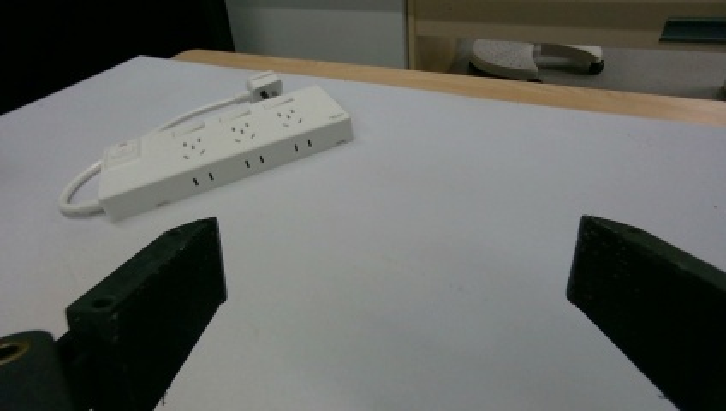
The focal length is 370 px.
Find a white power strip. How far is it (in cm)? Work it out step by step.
Pixel: (187, 158)
Endpoints: (100, 188), (340, 107)
Size in the image = sqrt((340 - 100)**2 + (188 - 107)**2) = 253 px
True size ~ 20.8 cm
Depth = focal length * true size / size in the image = 370 * 20.8 / 253 = 30.4 cm
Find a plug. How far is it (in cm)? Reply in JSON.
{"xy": [262, 83], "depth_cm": 39.3}
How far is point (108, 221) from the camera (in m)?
0.295
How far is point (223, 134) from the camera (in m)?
0.331
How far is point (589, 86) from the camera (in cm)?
164.7
